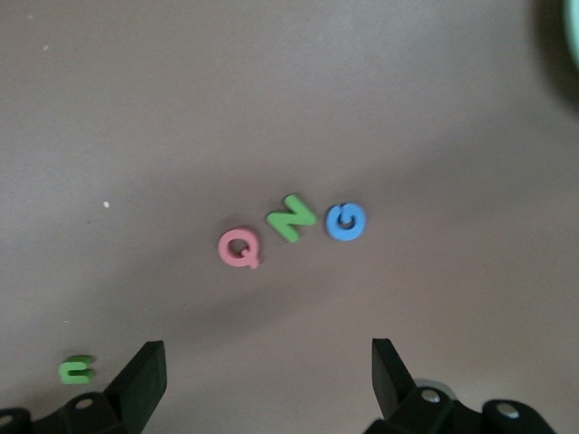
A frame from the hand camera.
Q1. Depth reading at point (217, 214)?
A. 20 cm
B. 28 cm
A1. B

Q2. which is deeper point (306, 31) or point (248, 270)
A. point (306, 31)
B. point (248, 270)
A2. B

Q3. Along the viewing direction, how far away is point (1, 266)?
A. 13 cm
B. 29 cm
A3. B

